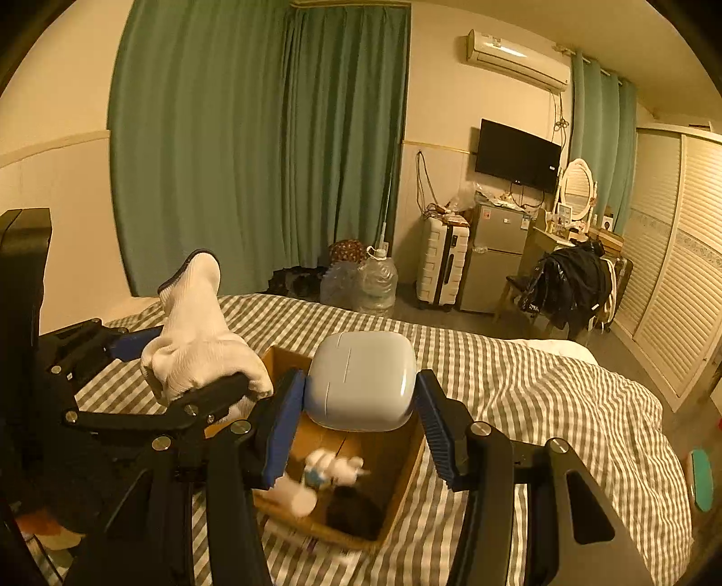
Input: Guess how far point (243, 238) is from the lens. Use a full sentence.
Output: The camera is separated from point (243, 238) by 61.4 inches.
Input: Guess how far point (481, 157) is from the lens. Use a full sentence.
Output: The camera is separated from point (481, 157) by 67.3 inches.
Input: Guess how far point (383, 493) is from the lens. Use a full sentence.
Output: The camera is separated from point (383, 493) by 11.0 inches.
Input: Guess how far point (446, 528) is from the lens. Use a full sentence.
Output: The camera is separated from point (446, 528) by 8.2 inches.
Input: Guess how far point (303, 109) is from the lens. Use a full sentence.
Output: The camera is separated from point (303, 109) by 68.9 inches.
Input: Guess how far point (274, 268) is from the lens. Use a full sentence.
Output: The camera is separated from point (274, 268) by 85.2 inches.
